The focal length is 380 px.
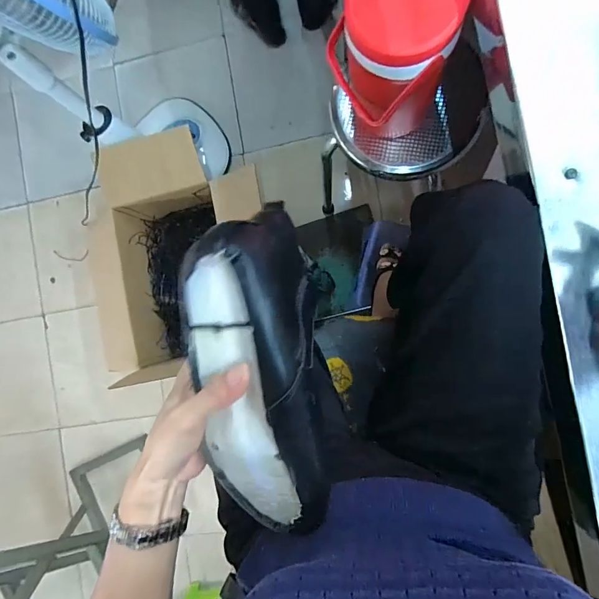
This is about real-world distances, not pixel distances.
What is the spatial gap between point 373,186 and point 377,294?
50.3 centimetres

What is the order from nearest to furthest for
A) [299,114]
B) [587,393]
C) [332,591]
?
[332,591], [587,393], [299,114]

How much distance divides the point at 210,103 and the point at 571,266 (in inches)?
46.89

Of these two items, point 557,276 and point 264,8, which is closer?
point 557,276

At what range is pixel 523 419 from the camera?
15.80 inches

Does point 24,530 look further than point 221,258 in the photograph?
Yes

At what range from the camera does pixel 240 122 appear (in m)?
1.240

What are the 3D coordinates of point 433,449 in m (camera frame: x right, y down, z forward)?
(0.144, 0.162, 0.414)

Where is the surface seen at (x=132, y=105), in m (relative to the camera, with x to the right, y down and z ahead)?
(-0.559, -0.648, 1.281)

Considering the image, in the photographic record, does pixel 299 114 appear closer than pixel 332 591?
No

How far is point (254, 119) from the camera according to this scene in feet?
4.064

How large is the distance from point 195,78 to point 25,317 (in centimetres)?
102.9

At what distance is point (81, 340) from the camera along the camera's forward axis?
4.565ft

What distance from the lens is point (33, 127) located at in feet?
4.516

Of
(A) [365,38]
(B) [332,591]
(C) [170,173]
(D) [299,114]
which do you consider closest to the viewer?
(B) [332,591]

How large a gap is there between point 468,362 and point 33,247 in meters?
1.486

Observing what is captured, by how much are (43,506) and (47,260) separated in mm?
865

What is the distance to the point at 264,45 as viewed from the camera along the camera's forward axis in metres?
1.218

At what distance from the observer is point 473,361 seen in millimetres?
405

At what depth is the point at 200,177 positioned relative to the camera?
1023mm

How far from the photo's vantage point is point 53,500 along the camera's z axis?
133.6cm

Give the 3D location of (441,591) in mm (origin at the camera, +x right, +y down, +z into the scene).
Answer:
(73, 149, 196)

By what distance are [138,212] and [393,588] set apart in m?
1.101
